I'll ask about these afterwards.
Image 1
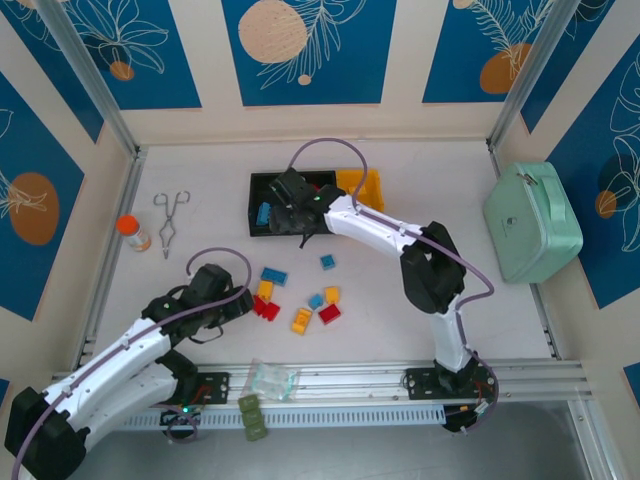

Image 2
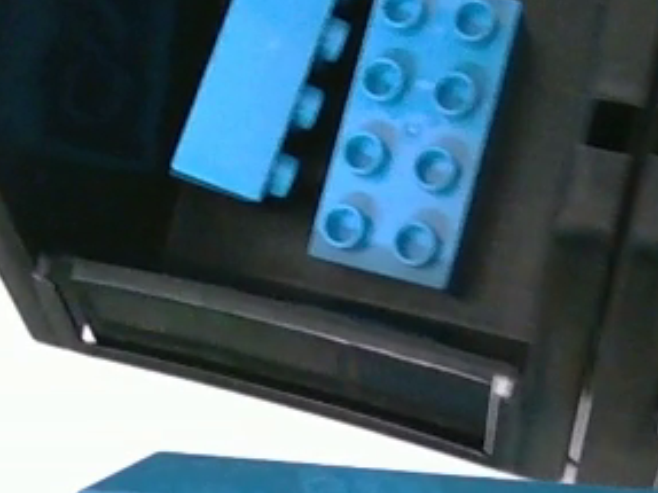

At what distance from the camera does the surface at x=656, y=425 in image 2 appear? Approximately 5.6 inches.
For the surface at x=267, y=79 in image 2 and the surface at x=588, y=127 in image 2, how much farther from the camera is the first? Approximately 2.7 inches.
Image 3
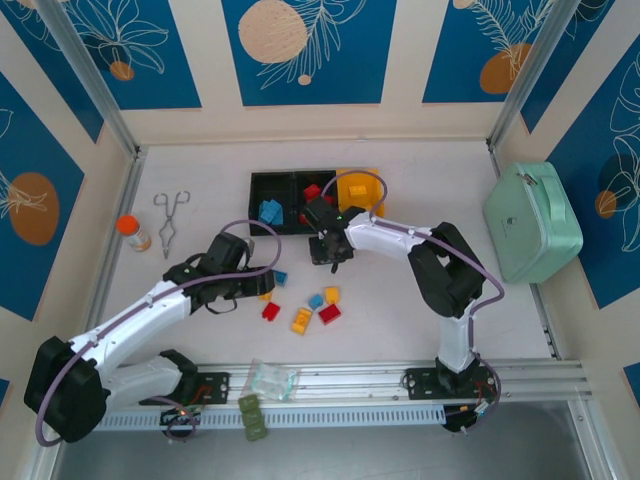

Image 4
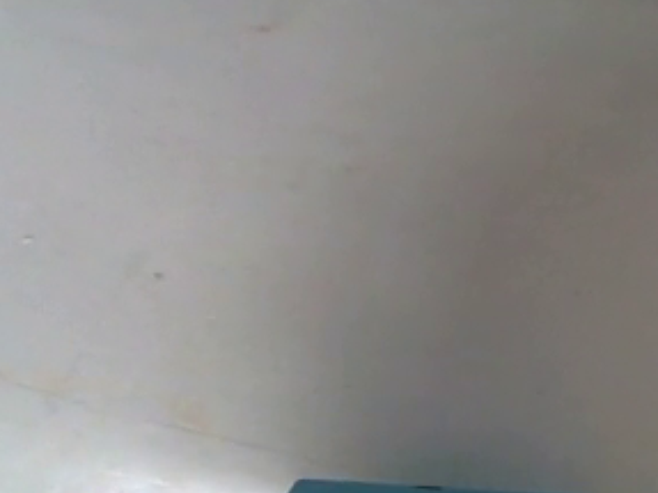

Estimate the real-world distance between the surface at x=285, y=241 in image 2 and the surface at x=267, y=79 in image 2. Approximately 1.7 inches.
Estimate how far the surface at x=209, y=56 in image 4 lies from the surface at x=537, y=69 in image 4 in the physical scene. Approximately 1.5 inches.
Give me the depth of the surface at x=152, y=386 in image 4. Approximately 4.7 inches.
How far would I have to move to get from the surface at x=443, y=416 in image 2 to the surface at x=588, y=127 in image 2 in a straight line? Approximately 2.6 inches.
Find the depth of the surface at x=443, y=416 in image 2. Approximately 6.6 inches.
